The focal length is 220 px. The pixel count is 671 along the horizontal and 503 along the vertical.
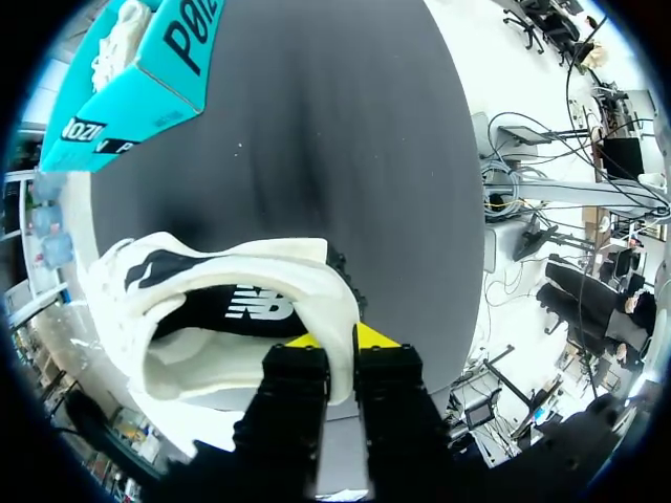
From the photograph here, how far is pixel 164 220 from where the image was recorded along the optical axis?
0.242m

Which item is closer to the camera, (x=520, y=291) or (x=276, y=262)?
(x=276, y=262)

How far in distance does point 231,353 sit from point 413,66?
0.414 meters

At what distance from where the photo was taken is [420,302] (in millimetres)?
320

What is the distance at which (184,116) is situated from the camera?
201mm

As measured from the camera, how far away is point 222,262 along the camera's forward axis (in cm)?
10.8

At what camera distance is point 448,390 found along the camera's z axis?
15.39 inches

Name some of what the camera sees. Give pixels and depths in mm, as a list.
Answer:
- white shoe (209, 271): 101 mm

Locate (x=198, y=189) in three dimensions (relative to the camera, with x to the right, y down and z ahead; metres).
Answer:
(-0.186, -0.077, 0.242)

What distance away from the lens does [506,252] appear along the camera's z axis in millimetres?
849

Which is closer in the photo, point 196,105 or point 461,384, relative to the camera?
point 196,105

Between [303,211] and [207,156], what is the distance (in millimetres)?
153

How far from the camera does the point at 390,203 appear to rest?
11.08 inches

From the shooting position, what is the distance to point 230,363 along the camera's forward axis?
4.56 inches

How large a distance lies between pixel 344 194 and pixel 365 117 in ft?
0.356

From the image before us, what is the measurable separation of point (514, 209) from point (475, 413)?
4.959 feet

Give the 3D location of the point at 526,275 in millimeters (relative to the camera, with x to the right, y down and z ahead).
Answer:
(1558, 233, 1341)

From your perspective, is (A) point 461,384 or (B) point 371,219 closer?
(B) point 371,219
